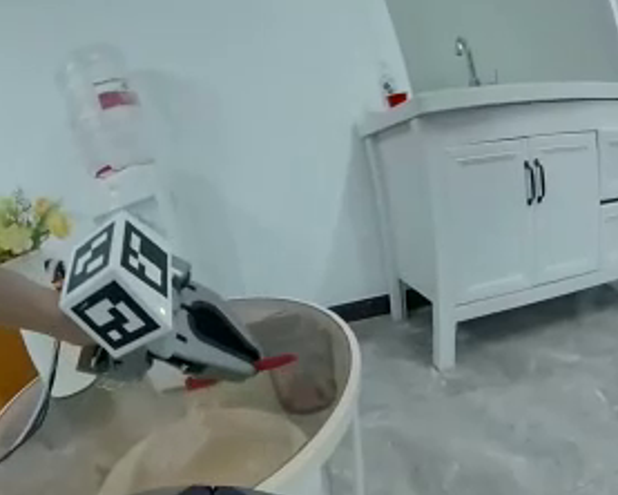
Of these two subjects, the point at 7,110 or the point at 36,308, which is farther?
the point at 7,110

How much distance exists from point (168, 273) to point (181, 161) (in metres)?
1.169

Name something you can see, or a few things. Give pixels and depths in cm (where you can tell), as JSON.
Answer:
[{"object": "table", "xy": [54, 473]}, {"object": "white cabinet", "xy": [518, 210], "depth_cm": 98.1}]

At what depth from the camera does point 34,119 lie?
116.8cm

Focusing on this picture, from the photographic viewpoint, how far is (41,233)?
0.398 metres

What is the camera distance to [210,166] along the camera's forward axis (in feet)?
4.306

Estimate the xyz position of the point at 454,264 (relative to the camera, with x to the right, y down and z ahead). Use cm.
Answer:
(41.7, 3.8, 98.7)

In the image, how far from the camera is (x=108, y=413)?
0.364 meters

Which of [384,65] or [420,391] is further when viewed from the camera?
[384,65]

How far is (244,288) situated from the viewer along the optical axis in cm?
142.1

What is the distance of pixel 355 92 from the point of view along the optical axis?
132.6cm

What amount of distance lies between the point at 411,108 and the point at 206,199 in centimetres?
82.0

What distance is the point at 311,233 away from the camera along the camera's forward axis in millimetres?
1409

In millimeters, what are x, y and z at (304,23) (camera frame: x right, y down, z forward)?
(20, -867, 1257)

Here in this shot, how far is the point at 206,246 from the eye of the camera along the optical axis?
1.366 m

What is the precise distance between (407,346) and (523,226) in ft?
1.820

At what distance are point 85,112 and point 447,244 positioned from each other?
1.212 metres

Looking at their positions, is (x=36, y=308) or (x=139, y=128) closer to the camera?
(x=36, y=308)
